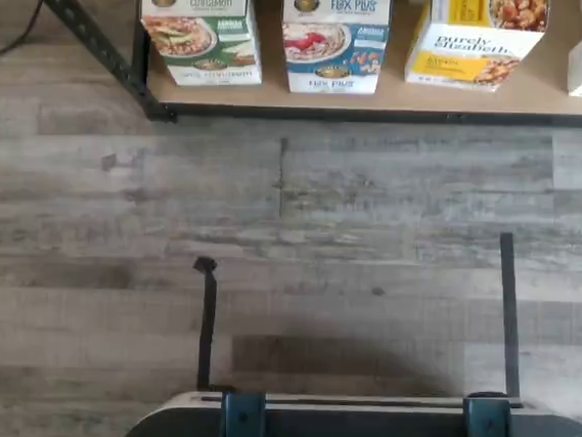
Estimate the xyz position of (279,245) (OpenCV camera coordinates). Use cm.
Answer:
(-1.8, 4.2, 96.6)

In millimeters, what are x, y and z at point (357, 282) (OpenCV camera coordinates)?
(103, 100, 951)

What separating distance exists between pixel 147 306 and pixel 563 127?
0.70 metres

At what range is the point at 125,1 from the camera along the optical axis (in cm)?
103.2

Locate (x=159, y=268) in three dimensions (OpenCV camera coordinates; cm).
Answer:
(-20.9, 7.9, 97.5)

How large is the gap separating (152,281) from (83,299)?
11.3 cm

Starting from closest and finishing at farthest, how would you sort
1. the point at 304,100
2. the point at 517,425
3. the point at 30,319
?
1. the point at 517,425
2. the point at 304,100
3. the point at 30,319

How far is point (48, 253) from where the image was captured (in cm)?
98.9

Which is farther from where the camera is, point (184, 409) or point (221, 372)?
point (221, 372)

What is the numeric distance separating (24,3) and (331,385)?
0.81 m

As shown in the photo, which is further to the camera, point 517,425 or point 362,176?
point 362,176

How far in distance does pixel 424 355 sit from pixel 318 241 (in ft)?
0.77

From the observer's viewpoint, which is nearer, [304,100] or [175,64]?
[175,64]

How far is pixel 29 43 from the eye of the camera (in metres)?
1.04

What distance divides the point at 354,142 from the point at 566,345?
0.44 metres

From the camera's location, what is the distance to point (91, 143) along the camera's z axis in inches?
39.66

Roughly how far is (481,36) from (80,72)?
64.4cm

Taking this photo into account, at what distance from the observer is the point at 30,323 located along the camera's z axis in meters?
0.98

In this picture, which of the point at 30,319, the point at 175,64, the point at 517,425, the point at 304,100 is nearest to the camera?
the point at 517,425

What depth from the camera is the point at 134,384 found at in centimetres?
95.6

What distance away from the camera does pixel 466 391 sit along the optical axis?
922 millimetres

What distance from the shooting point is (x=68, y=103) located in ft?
3.34

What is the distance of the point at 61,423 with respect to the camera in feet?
3.13
